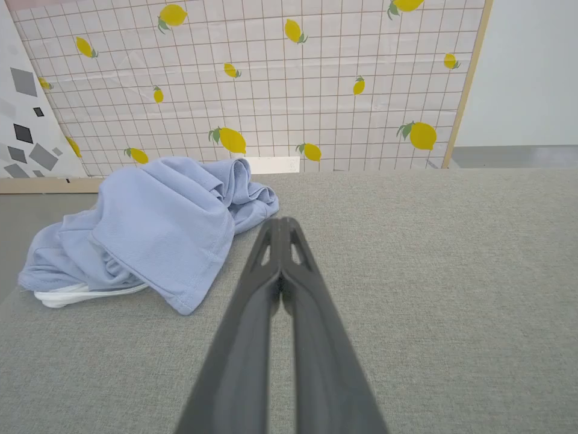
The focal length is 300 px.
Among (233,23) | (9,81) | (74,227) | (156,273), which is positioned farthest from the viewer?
(9,81)

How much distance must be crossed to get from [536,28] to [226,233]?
1164mm

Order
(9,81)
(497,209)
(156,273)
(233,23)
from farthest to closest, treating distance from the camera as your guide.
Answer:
1. (9,81)
2. (233,23)
3. (497,209)
4. (156,273)

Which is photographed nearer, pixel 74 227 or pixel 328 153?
pixel 74 227

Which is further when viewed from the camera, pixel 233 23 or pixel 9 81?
pixel 9 81

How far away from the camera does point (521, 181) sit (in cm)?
40.9

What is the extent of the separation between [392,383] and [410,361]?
2.2cm

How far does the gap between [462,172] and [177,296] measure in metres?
0.43

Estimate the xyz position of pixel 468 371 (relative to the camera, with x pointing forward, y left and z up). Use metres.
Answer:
(0.212, -0.126, -0.108)

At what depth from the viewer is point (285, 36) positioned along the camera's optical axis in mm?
746

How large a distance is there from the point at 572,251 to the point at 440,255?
0.424 ft

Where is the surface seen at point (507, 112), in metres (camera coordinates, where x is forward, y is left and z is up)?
(1.031, -0.762, 0.366)

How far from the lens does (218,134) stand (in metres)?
0.92

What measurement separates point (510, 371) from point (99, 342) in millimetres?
316

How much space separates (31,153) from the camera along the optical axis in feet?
3.24

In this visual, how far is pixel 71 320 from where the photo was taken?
256mm

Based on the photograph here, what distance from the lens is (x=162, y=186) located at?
0.27m

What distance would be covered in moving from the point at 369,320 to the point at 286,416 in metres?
0.10

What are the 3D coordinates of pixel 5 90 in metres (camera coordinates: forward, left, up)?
(0.837, 0.911, 0.406)

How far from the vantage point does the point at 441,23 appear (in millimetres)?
721

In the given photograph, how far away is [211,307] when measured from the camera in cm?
25.8

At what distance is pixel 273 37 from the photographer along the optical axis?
748 mm

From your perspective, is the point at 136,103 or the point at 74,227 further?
the point at 136,103
